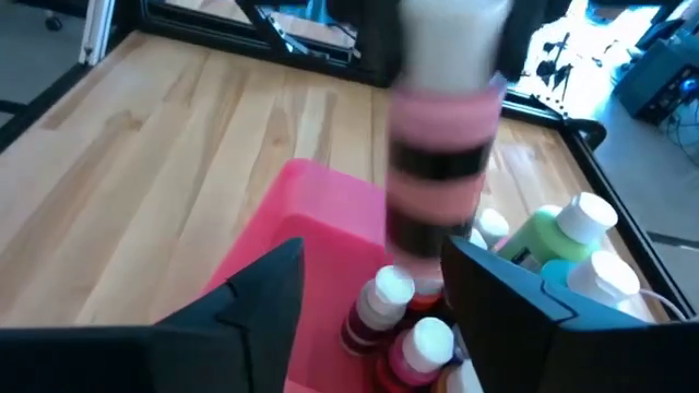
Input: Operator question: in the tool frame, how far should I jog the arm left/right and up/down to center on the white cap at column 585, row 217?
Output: 14 centimeters to the right; 4 centimeters down
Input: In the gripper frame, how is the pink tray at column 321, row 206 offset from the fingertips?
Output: 4 centimeters to the left; 9 centimeters down; 24 centimeters forward
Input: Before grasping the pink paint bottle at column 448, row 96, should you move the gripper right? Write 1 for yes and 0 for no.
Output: 1
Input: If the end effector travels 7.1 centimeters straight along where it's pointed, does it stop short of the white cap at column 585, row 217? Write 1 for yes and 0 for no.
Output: 1
